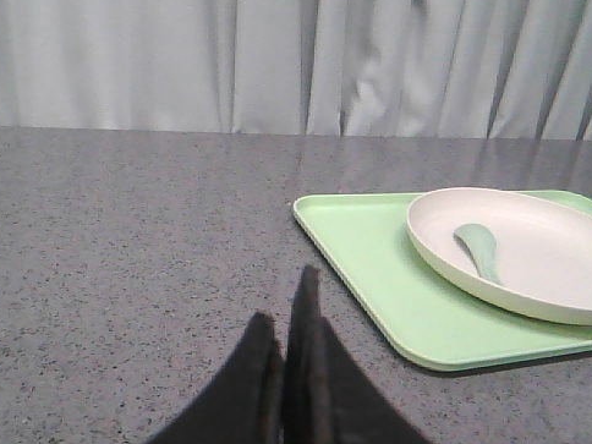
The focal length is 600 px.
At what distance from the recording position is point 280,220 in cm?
58.3

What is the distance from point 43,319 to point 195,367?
0.11m

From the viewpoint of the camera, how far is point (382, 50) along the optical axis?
2.708 ft

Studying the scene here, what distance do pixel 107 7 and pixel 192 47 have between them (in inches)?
4.21

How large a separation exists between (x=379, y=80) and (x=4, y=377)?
0.64 metres

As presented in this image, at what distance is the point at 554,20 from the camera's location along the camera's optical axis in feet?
2.91

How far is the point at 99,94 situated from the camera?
29.05 inches

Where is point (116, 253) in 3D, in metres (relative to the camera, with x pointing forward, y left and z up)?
(0.486, 0.145, -0.026)

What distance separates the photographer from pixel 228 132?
2.662 feet

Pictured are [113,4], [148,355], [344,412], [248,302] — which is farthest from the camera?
[113,4]

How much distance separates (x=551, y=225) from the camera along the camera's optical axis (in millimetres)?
620

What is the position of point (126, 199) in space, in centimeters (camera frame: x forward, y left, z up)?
(58.0, 16.4, 2.1)

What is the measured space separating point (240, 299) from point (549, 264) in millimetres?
299

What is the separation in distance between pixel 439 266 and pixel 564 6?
1.946ft

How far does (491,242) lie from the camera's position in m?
0.56

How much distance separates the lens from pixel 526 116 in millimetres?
964

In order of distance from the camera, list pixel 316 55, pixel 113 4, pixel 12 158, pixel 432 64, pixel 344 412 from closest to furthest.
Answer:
pixel 344 412, pixel 12 158, pixel 113 4, pixel 316 55, pixel 432 64

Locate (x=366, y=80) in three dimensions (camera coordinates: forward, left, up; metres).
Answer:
(0.847, -0.099, 0.200)

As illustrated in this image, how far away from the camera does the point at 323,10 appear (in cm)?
76.7

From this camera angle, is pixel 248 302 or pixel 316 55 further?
pixel 316 55

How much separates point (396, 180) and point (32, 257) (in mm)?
427

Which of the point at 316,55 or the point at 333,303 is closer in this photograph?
the point at 333,303

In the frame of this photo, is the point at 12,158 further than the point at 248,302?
Yes
